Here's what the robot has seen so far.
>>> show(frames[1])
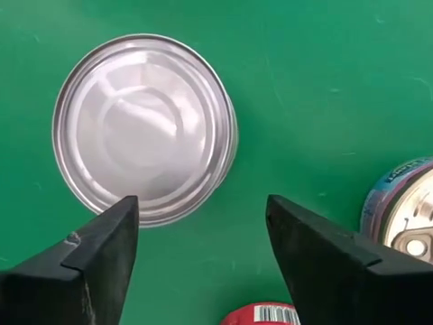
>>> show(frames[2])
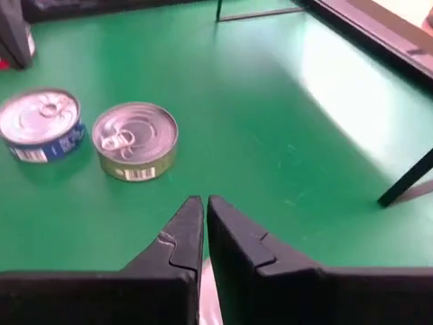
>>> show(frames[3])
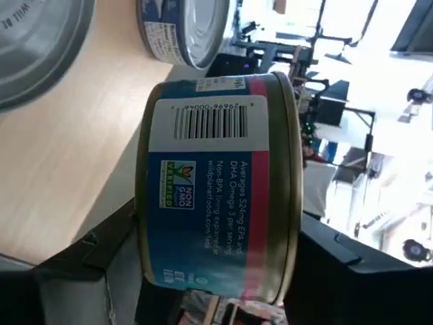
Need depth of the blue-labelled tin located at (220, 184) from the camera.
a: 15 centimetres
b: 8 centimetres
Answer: b
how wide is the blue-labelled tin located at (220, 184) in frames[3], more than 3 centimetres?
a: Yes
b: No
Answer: a
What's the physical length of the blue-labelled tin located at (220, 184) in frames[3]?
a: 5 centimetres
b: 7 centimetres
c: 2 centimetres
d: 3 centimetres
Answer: b
